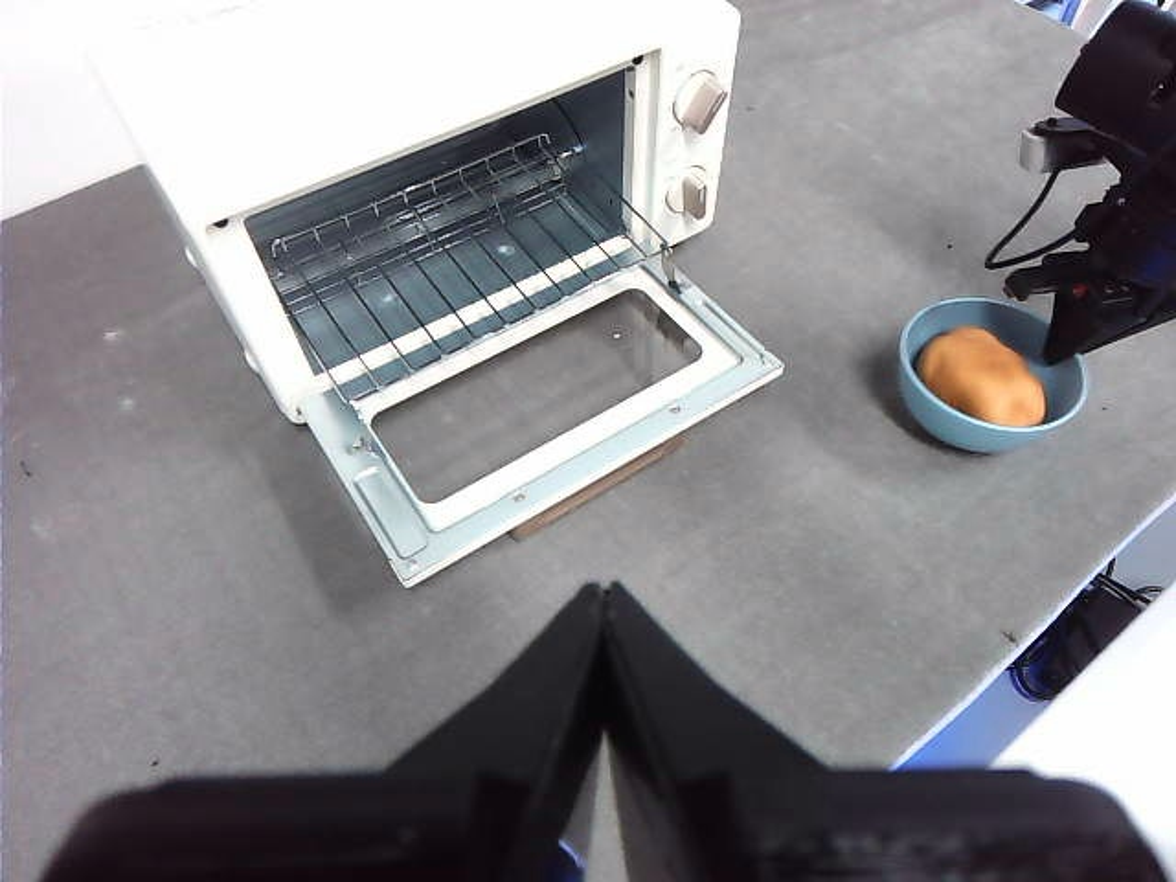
Operator: Which has the narrower real-world width, the orange-brown potato or the blue bowl located at (1018, 329)?
Robot: the orange-brown potato
Operator: What should the robot do to move the blue bowl located at (1018, 329) to where the orange-brown potato located at (969, 368) is? Give the distances along the camera's left/right, up/down and forward/back. No need to be exact.
Robot: 48mm to the left, 29mm down and 31mm back
